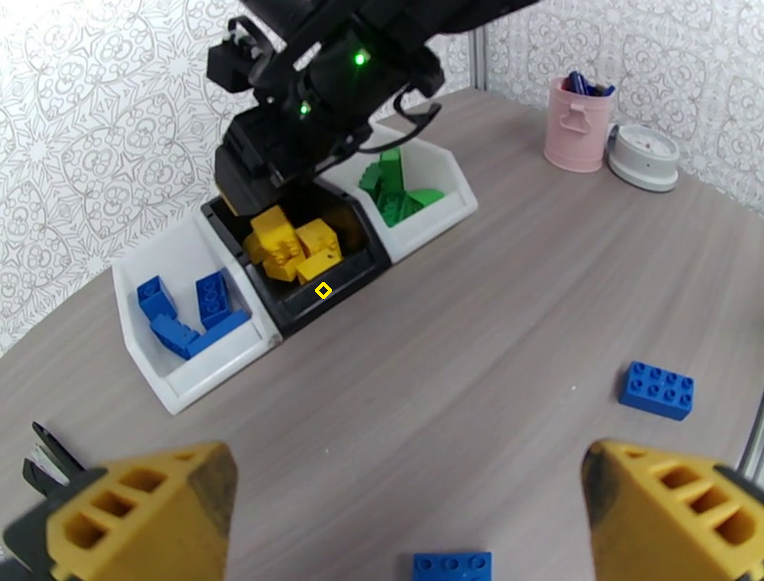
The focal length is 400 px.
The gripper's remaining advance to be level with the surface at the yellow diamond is 23.9 centimeters.
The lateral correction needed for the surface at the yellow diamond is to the left.
